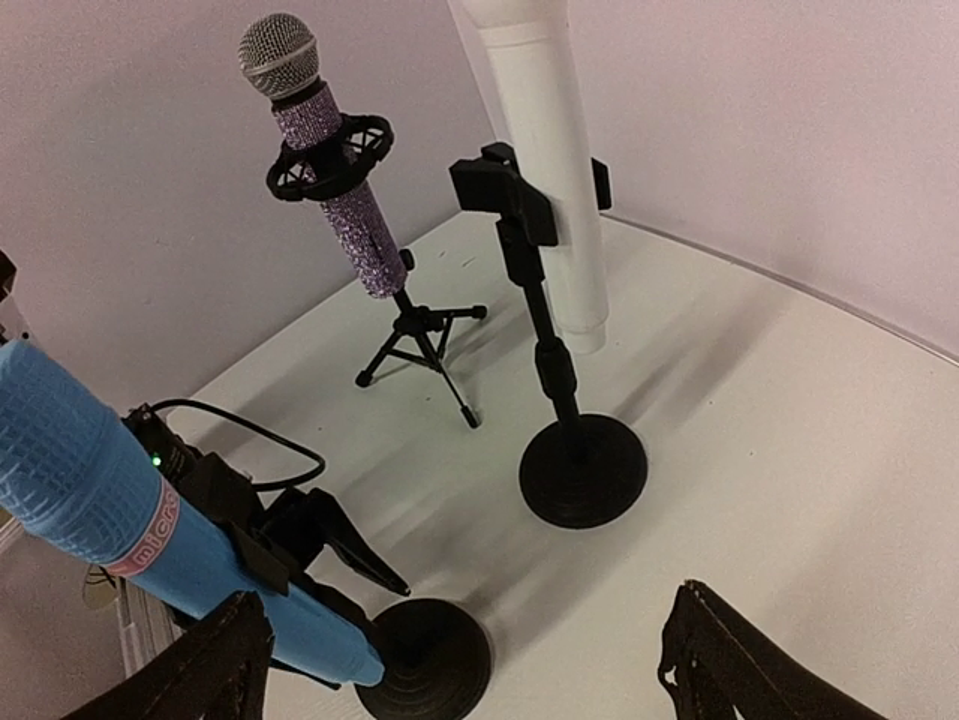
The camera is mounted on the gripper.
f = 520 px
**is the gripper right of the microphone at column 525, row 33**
no

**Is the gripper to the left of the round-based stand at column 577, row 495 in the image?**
yes

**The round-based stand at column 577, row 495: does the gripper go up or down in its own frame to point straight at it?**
down

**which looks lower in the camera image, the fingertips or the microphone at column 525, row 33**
the fingertips

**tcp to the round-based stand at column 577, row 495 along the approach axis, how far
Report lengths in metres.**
0.248 m

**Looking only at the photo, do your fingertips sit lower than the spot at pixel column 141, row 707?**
no

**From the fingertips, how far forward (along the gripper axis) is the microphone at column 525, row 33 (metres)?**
0.142 m

